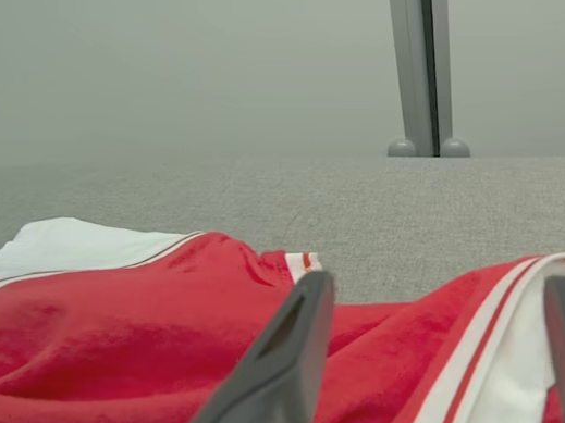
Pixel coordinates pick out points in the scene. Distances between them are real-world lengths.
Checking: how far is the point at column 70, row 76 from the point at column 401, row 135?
around 464 millimetres
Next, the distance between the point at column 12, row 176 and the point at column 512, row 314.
around 488 millimetres
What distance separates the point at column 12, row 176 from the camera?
around 539 millimetres
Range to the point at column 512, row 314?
around 152 millimetres
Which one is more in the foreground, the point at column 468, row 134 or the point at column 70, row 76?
the point at column 468, row 134
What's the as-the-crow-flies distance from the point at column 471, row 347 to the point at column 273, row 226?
around 207 millimetres
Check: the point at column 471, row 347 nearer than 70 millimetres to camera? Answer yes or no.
no
